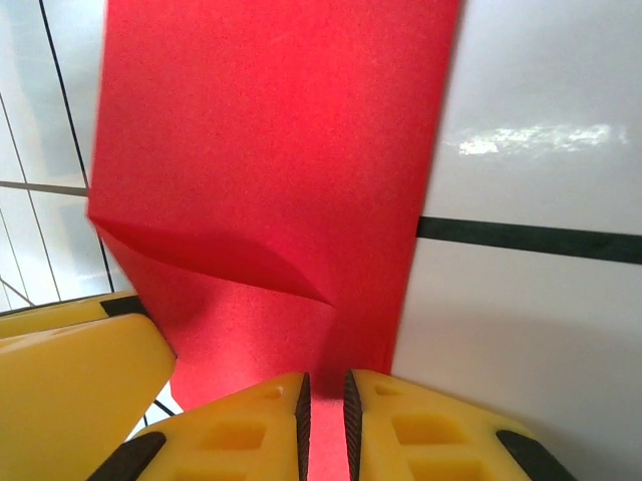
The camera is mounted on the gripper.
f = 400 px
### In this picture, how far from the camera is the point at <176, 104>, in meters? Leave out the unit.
0.110

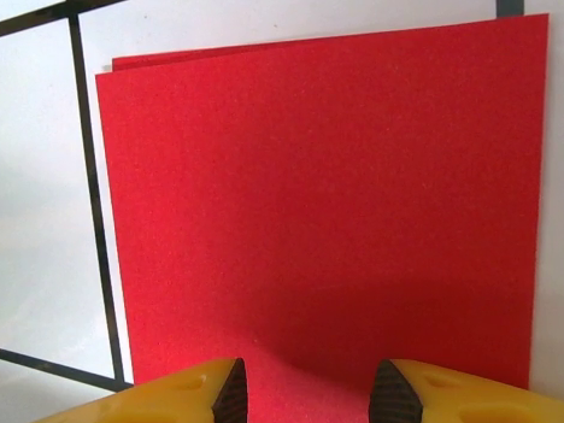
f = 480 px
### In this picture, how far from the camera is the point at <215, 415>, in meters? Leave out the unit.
0.071

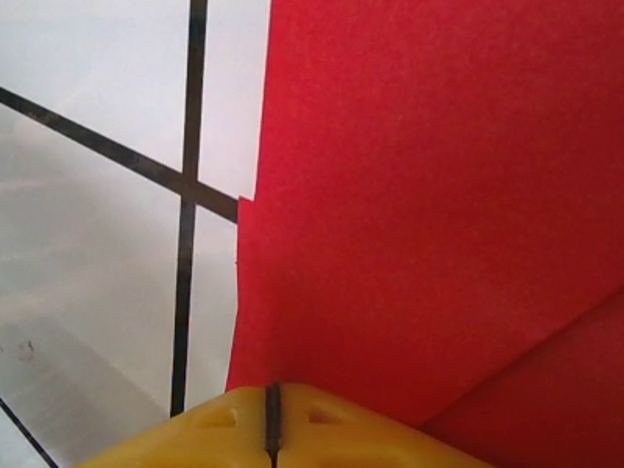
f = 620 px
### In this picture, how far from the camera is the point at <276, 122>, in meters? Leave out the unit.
0.081

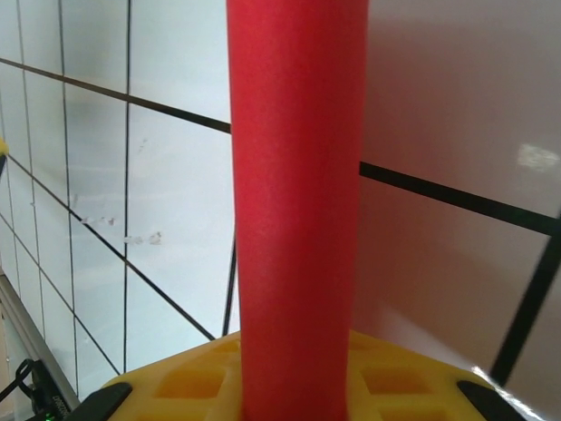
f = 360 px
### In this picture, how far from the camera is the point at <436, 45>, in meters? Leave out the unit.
0.087

